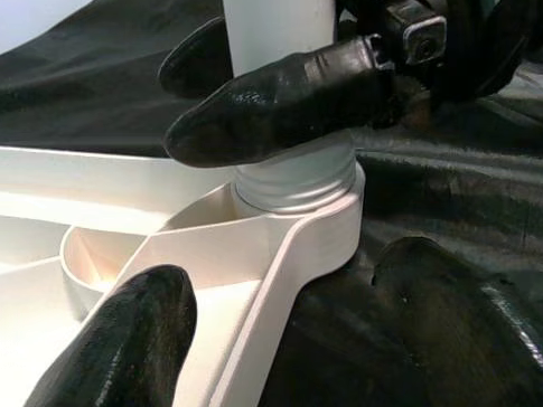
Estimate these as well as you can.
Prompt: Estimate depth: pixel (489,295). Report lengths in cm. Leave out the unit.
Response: 7.0

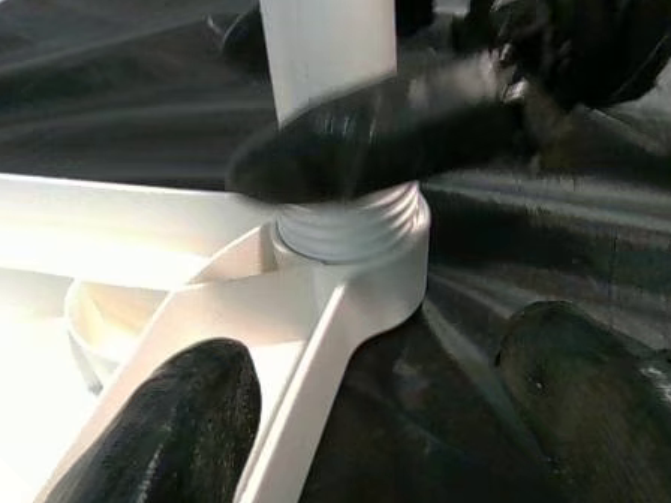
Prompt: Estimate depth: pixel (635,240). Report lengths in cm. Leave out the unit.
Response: 23.1

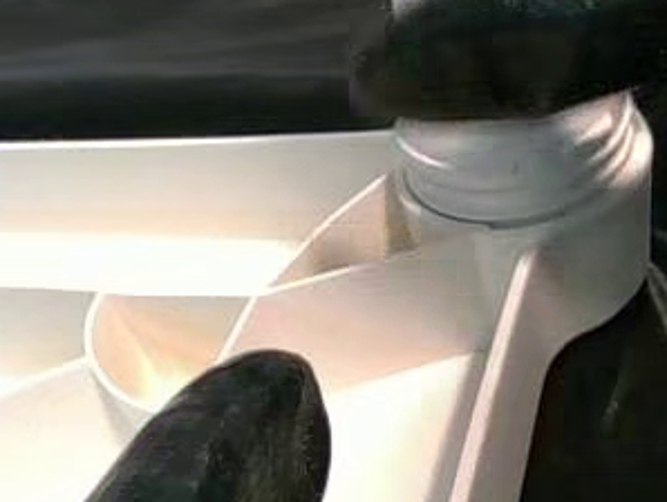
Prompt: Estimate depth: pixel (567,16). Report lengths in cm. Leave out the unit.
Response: 13.8

